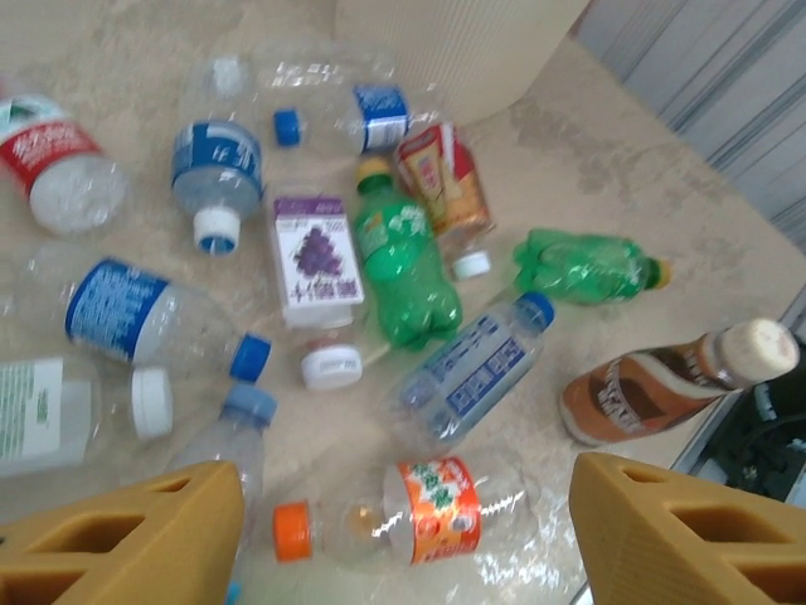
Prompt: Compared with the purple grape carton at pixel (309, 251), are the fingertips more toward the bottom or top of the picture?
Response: The fingertips are nearer the bottom of the picture than the purple grape carton at pixel (309, 251).

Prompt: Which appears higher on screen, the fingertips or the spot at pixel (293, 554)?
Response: In the shot, the fingertips appear higher than the spot at pixel (293, 554).

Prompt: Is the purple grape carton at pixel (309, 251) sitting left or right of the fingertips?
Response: Should be left.

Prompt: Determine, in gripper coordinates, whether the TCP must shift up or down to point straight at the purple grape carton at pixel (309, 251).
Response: Shift down.

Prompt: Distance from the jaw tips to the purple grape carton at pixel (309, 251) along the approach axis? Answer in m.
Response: About 0.263 metres.

